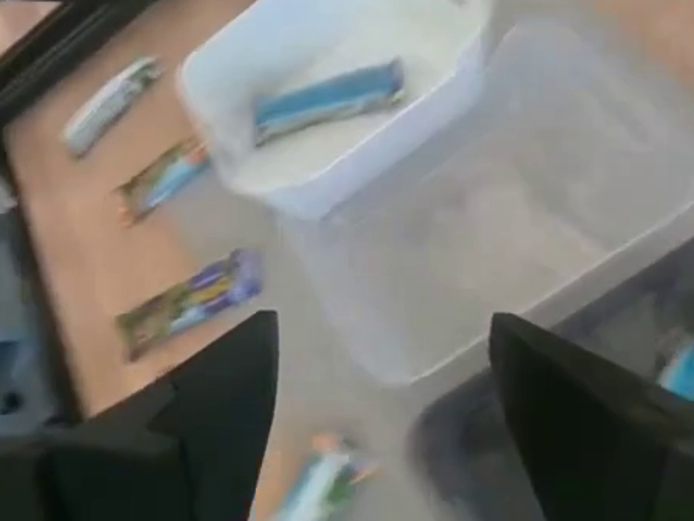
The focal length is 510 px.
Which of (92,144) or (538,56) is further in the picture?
(92,144)

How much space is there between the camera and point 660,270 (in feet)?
0.78

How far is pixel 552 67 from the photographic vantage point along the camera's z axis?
1.168 feet

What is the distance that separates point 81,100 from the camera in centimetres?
49.7

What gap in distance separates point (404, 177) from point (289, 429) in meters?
0.20

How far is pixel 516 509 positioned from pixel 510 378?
0.24 metres

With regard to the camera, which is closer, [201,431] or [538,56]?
[201,431]

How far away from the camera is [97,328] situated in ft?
1.39

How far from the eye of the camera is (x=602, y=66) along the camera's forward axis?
1.135ft

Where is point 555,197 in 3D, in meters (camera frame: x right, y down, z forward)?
(0.135, -0.041, 0.331)

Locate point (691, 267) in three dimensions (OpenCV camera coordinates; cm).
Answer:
(19.3, 0.4, 28.8)

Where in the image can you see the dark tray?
(468, 451)

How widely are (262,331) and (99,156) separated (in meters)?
0.45

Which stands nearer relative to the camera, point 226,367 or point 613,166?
point 226,367

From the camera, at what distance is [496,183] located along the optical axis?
34.5cm

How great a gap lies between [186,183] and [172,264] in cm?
7.2

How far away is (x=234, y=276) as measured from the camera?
0.38 m

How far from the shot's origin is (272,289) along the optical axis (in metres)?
0.38
